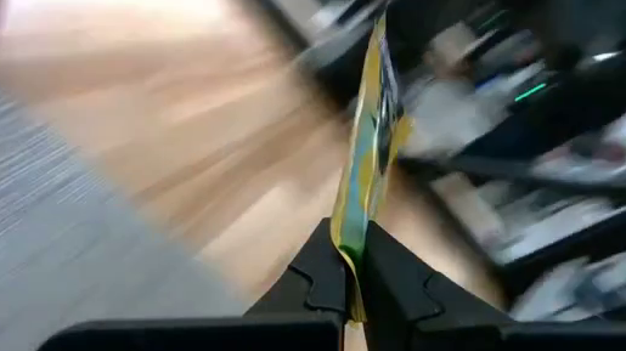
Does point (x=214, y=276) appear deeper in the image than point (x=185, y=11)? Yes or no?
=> No.
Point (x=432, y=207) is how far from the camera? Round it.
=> About 54cm.
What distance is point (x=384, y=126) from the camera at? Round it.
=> About 10cm.
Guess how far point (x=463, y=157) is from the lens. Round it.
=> About 50cm.
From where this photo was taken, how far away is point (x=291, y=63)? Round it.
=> About 50cm.
